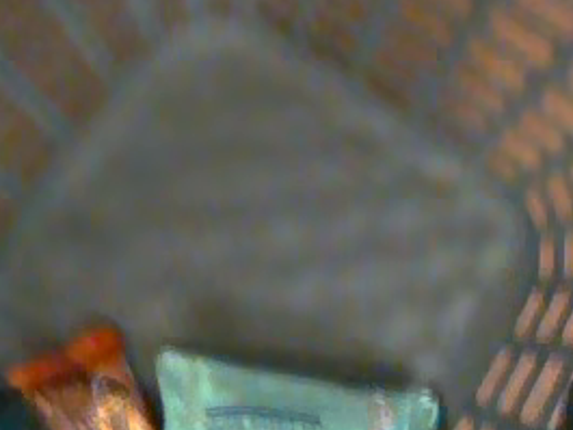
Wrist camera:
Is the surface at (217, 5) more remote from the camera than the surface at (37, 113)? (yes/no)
Yes
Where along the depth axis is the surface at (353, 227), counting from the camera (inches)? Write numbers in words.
Fourteen inches
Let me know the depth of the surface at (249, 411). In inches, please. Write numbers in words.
Thirteen inches
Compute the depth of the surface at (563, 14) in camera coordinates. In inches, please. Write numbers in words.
Nine inches
